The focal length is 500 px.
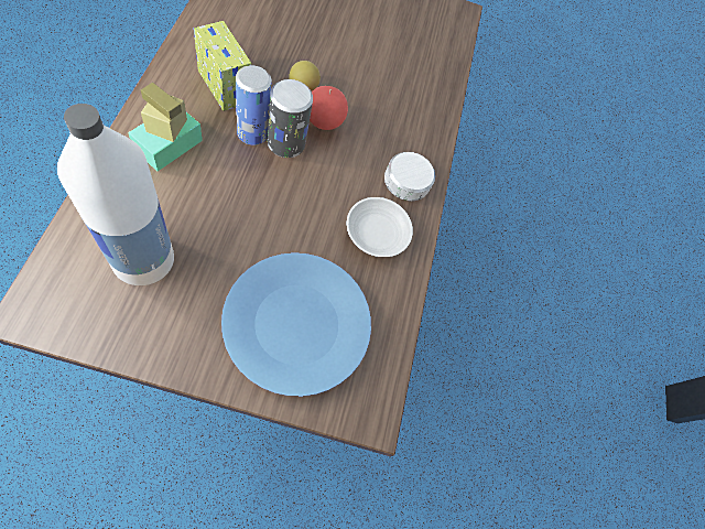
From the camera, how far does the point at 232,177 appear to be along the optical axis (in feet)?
2.708

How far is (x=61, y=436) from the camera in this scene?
1.151m

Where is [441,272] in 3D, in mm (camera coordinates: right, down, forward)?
(272, 25, 1528)

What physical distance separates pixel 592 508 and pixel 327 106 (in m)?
1.232

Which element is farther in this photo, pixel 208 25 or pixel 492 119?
pixel 492 119

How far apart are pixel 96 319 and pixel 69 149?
0.945ft

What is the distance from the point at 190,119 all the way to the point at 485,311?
1034 millimetres

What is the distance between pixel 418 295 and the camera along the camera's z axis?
0.801m

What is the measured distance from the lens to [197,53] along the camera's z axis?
0.862m

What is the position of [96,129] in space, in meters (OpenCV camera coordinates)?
(-0.240, -0.127, 0.467)

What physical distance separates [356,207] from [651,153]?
1.632m

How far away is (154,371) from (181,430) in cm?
60.5

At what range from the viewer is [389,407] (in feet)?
2.355

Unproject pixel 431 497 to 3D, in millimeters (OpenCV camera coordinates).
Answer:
(198, 586, 1252)

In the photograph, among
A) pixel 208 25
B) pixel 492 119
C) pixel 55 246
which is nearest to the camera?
pixel 55 246

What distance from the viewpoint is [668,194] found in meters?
1.856

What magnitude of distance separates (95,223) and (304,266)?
304 millimetres

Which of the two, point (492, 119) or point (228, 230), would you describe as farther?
point (492, 119)

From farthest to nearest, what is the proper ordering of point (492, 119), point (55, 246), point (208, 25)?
point (492, 119), point (208, 25), point (55, 246)

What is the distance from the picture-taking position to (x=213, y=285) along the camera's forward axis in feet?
2.434

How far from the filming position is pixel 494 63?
197.1 cm

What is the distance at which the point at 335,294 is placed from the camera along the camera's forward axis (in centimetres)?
76.5
